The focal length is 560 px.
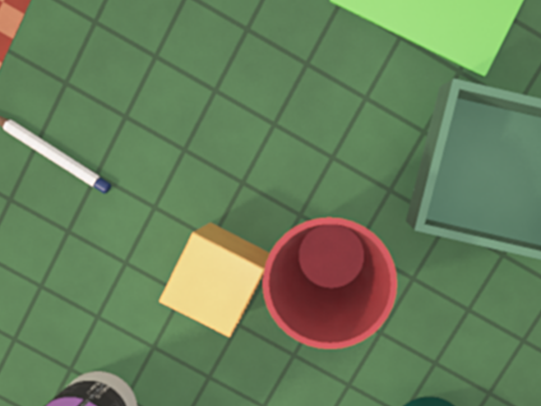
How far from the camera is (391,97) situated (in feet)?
1.161

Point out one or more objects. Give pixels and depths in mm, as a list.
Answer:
- cup (329, 282): 365 mm
- block (216, 278): 330 mm
- pencil (51, 153): 375 mm
- tray (511, 171): 346 mm

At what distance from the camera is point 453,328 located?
1.189 ft

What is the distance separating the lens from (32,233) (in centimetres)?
39.0

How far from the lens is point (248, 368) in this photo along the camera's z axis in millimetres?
382

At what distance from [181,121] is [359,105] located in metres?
0.114

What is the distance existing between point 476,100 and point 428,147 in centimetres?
4.0

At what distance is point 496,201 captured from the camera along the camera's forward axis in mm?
349

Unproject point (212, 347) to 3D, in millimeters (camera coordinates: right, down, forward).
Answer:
(-39, 98, 383)

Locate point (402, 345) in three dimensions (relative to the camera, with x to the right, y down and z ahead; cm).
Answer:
(8.8, 9.5, 36.8)

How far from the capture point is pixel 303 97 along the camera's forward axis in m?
0.360

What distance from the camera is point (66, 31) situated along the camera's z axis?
37.4cm

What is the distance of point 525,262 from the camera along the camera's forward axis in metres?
0.353
